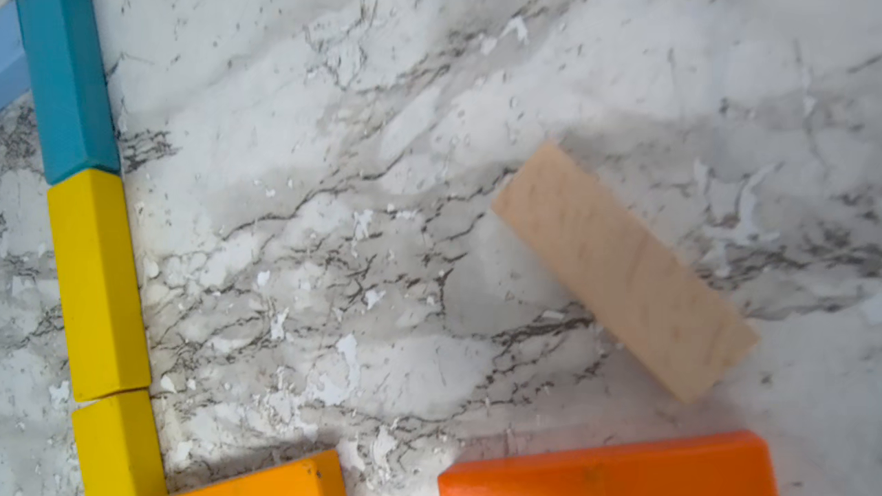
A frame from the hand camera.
What is the maximum extent of the plain-wood bar at pixel x=622, y=272? Roughly is fine. 0.08 metres
Give me the depth of the plain-wood bar at pixel x=622, y=272. Roughly is fine. 0.13 metres
